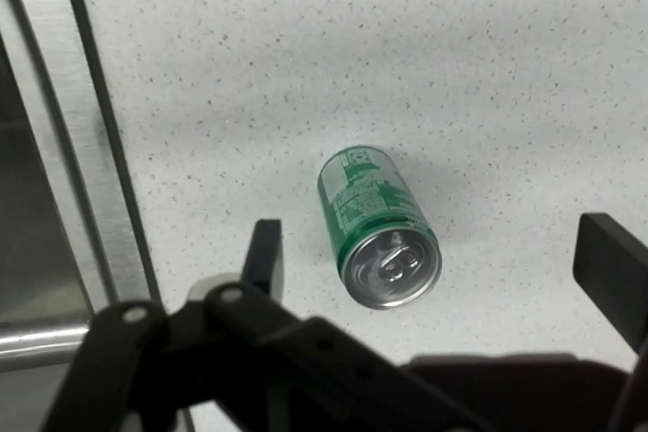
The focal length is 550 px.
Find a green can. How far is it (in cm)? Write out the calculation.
Location: (386, 250)
Edge pixels: (333, 250), (416, 203)
Size in pixels = √((416 - 333)² + (250 - 203)²) = 95 px
Physical size ≈ 5.2 cm
Distance from the camera = focal length × physical size / size in pixels = 550 × 5.2 / 95 = 30.1 cm
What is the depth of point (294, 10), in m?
0.322
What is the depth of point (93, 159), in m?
0.341
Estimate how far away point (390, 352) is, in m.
0.462
